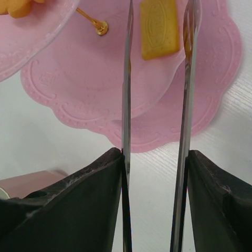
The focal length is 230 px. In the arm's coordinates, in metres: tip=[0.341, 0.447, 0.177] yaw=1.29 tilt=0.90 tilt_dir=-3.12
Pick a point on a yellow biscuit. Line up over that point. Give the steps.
Yellow biscuit: at (159, 27)
Spot straight below the gripper: (199, 134)
Error right in the image ≈ -0.014 m
Error up in the image ≈ 0.100 m
Image right, in the arm's axes = (cos(yaw), sin(yaw)) = (cos(1.29), sin(1.29)) = (0.277, 0.961)
Image up, in the arm's axes = (-sin(yaw), cos(yaw)) = (-0.961, 0.277)
Move = error right × image right + error up × image up = -0.014 × (0.277, 0.961) + 0.100 × (-0.961, 0.277) = (-0.100, 0.014) m
Target = tip + move = (0.341, 0.447) + (-0.100, 0.014) = (0.241, 0.461) m
Length of the move = √((-0.100)² + 0.014²) = 0.101 m
Lined up before moving (within 0.02 m)? 0.101 ≥ 0.02, so no
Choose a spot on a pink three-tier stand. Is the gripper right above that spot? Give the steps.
Pink three-tier stand: at (95, 89)
Spot straight below the gripper: (199, 134)
Error right in the image ≈ -0.082 m
Error up in the image ≈ 0.050 m
Image right, in the arm's axes = (cos(yaw), sin(yaw)) = (cos(1.29), sin(1.29)) = (0.277, 0.961)
Image up, in the arm's axes = (-sin(yaw), cos(yaw)) = (-0.961, 0.277)
Move = error right × image right + error up × image up = -0.082 × (0.277, 0.961) + 0.050 × (-0.961, 0.277) = (-0.071, -0.065) m
Target = tip + move = (0.341, 0.447) + (-0.071, -0.065) = (0.270, 0.382) m
Length of the move = √((-0.071)² + (-0.065)²) = 0.096 m
Lined up (within 0.02 m)? 0.096 ≥ 0.02, so no
